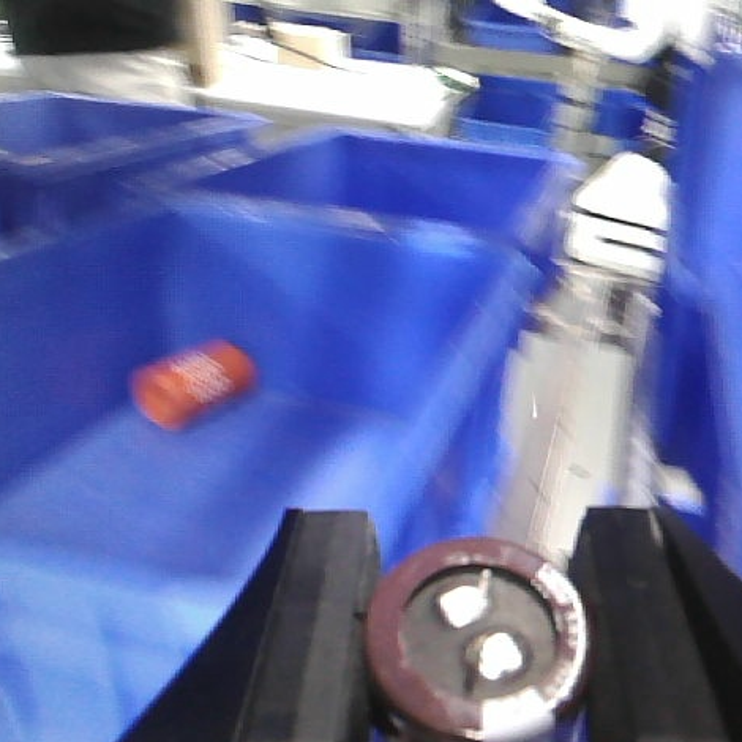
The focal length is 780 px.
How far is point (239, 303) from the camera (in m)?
0.644
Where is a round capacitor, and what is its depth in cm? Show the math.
Position in the image: (477, 624)
Endpoints: (367, 648), (586, 648)
Span in pixels = 586 - 367 = 219 px
Real span ≈ 2.3 cm
Distance = focal length * real span / span in pixels = 780 * 2.3 / 219 = 8.2 cm
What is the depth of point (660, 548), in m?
0.098
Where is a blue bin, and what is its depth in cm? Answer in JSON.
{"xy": [119, 529], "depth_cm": 51.0}
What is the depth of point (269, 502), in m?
0.544
